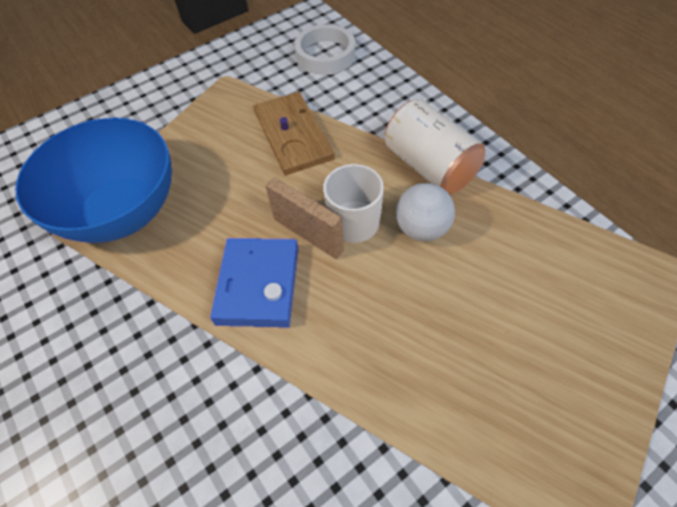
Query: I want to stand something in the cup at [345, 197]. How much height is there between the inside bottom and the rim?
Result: about 62 mm
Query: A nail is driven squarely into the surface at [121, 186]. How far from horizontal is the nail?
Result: about 90°
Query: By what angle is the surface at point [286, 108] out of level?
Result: about 0°
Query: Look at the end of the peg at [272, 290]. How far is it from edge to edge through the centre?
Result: about 18 mm
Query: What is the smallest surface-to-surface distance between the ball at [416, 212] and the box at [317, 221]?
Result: about 66 mm
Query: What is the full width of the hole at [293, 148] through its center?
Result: about 33 mm
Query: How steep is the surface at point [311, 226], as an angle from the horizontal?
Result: about 90°
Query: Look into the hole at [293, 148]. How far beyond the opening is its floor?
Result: about 4 mm
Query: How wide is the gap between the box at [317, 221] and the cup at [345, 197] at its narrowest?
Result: about 7 mm
